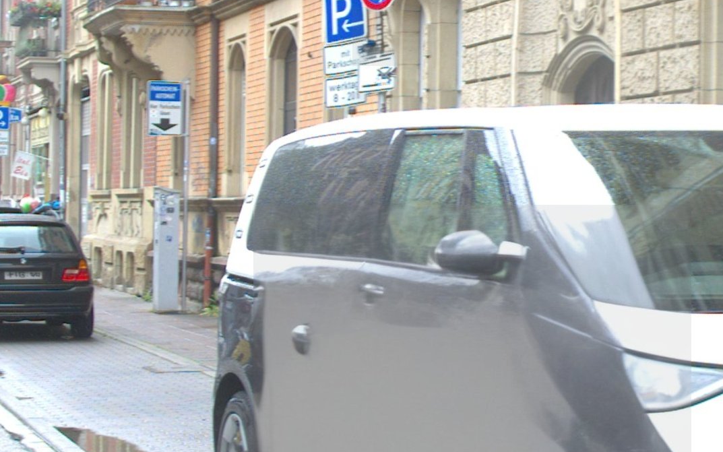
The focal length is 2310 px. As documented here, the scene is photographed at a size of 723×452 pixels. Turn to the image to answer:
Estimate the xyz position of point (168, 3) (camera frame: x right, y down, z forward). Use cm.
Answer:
(-287, -328, 3439)

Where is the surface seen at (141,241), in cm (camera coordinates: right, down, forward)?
(-367, 25, 3862)

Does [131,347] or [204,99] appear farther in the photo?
[204,99]

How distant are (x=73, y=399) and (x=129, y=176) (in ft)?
78.8

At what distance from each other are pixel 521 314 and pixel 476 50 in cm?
1465

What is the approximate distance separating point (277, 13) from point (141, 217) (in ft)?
35.3

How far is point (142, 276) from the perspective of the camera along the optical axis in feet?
128

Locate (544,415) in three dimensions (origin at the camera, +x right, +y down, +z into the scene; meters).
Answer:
(0.52, 0.54, 6.56)

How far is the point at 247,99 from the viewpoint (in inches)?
1225

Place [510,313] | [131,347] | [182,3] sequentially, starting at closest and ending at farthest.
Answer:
1. [510,313]
2. [131,347]
3. [182,3]

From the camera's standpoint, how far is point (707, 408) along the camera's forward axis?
255 inches

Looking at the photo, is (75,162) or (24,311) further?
(75,162)

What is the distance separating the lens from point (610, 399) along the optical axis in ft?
21.5

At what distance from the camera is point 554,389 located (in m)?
6.69

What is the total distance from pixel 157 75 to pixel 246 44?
3667 millimetres

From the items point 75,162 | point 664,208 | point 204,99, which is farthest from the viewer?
point 75,162

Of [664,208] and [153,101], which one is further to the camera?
[153,101]

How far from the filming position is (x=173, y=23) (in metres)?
32.5

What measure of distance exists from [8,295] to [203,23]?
8.19 m

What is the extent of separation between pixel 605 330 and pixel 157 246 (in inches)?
1192

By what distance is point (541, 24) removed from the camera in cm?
1883

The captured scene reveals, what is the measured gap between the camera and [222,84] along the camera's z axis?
32195 mm

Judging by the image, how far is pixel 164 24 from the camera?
32.5 metres
